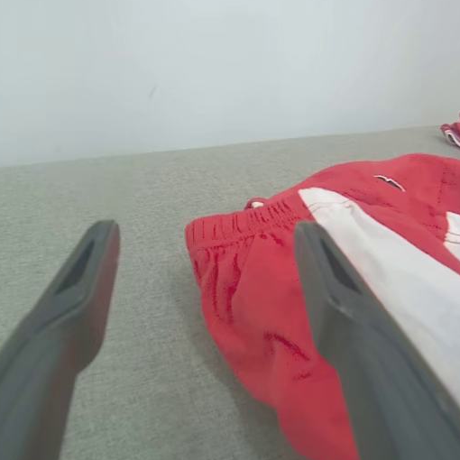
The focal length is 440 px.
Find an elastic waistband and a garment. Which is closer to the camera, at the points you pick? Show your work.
Elastic waistband: pixel (220, 228), depth: about 21.1 cm
Garment: pixel (432, 262), depth: about 16.8 cm
Depths: 16.8 < 21.1
Closer to the camera: garment
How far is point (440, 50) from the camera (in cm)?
68.7
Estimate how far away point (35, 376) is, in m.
0.07
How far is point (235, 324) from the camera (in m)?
0.19
